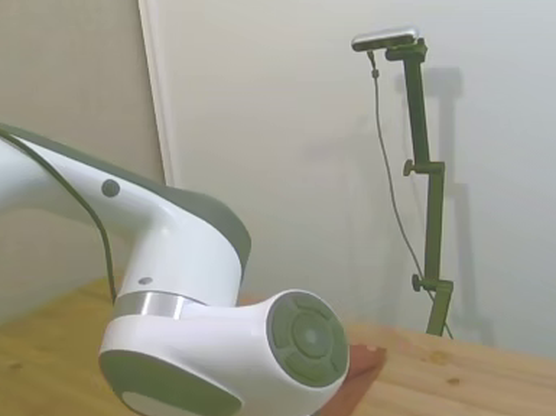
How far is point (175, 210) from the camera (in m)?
0.457
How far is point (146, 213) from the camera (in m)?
0.456
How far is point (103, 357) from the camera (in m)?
0.411
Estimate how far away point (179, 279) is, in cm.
42.2
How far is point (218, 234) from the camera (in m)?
0.455
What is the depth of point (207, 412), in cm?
39.8
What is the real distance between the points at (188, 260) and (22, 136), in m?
0.153
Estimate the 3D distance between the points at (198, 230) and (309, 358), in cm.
13.2
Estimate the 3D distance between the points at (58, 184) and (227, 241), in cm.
14.0
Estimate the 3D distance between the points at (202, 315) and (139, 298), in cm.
5.0
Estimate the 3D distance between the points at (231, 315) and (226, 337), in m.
0.016
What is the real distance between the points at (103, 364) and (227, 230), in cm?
14.2
